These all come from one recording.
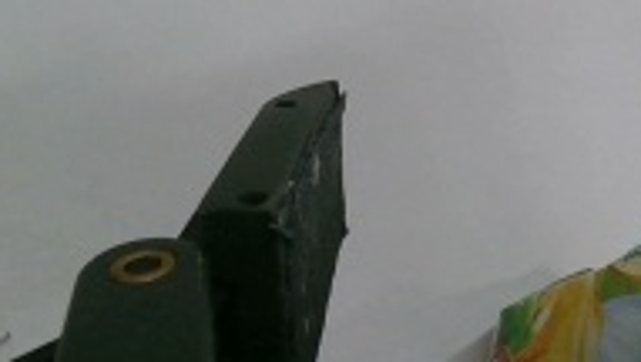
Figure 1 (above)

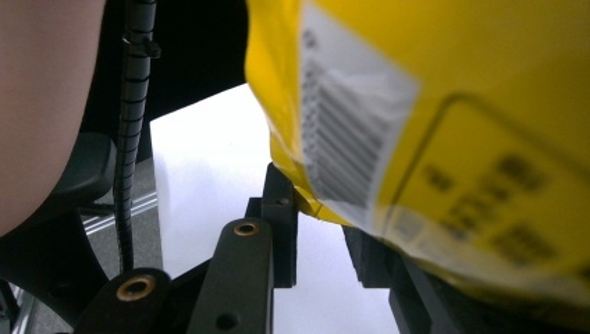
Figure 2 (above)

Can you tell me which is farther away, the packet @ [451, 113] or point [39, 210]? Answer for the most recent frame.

point [39, 210]

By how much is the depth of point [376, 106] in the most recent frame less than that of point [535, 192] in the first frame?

6.7 inches

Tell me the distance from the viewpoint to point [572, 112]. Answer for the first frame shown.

9.8 inches

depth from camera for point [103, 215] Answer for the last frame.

46.8 inches

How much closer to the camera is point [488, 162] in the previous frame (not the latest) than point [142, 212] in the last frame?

37.3 inches

